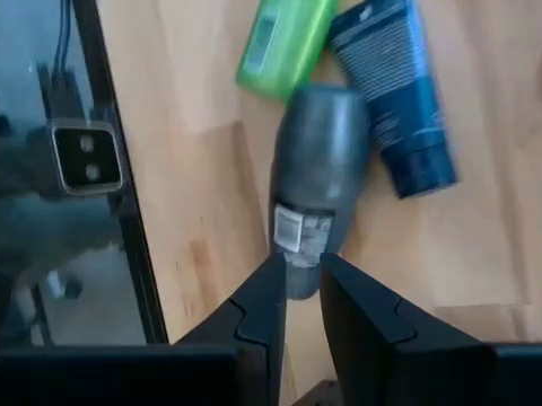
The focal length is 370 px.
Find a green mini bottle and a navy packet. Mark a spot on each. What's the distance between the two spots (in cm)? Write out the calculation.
Green mini bottle: at (286, 41), depth ≈ 17.7 cm
Navy packet: at (400, 102), depth ≈ 16.4 cm
Gap in the image plane ≈ 6.1 cm
Depth gap = 17.7 - 16.4 = 1.3 cm
Distance = sqrt(gap in the image plane^2 + depth gap^2) = sqrt(6.1^2 + 1.3^2) = 6.2 cm
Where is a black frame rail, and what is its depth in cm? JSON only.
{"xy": [137, 247], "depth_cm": 26.5}
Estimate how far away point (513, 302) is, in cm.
17.6
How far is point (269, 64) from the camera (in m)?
0.18
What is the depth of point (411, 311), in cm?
6.8
